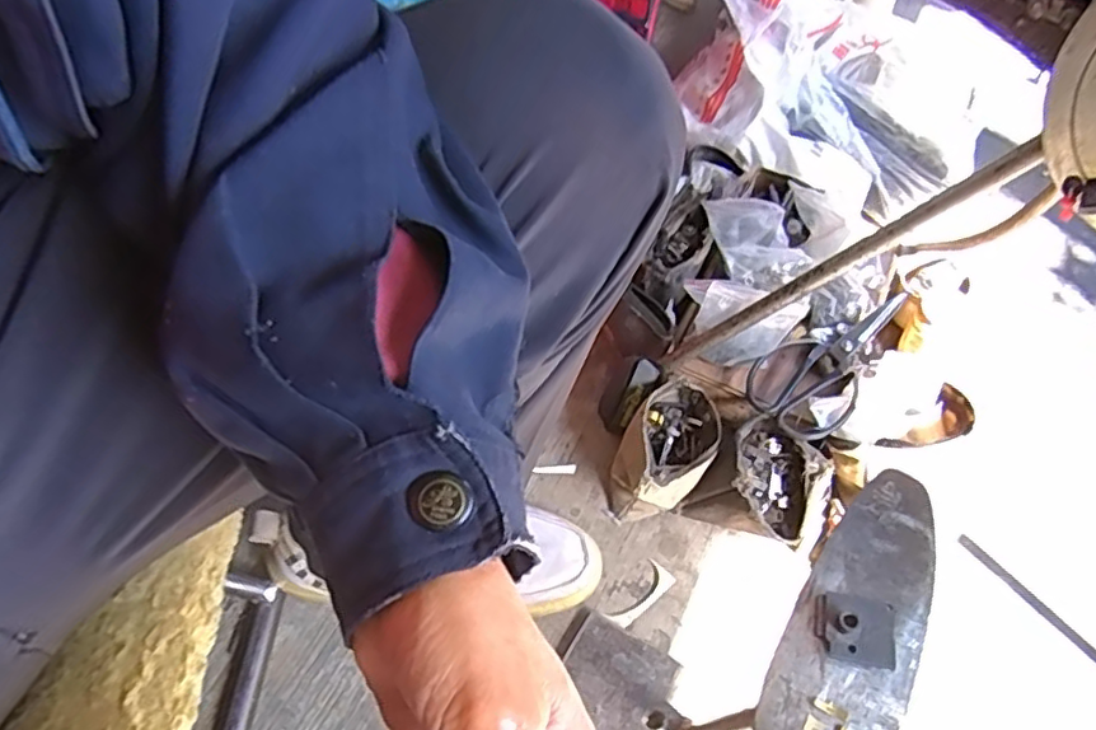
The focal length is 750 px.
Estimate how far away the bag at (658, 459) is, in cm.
69.0
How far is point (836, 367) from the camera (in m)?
0.687
